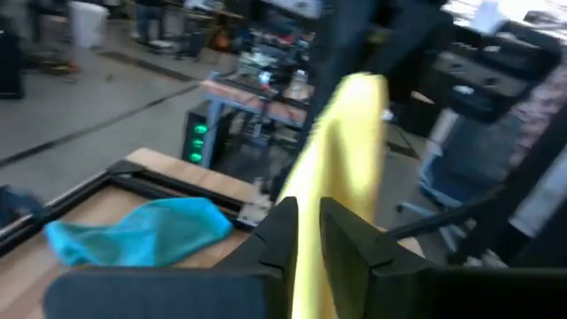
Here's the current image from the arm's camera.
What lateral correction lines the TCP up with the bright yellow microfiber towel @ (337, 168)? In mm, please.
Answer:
In the left-right direction, the bright yellow microfiber towel is displaced from the claw by 13mm to the right.
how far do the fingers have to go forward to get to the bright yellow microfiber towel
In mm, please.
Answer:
Projected onto the approach axis, the distance from the fingertips to the bright yellow microfiber towel comes to 22mm.
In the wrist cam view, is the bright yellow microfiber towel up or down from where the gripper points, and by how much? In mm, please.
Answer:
The tool-frame vertical offset from the gripper line to the bright yellow microfiber towel comes out to 9mm up.
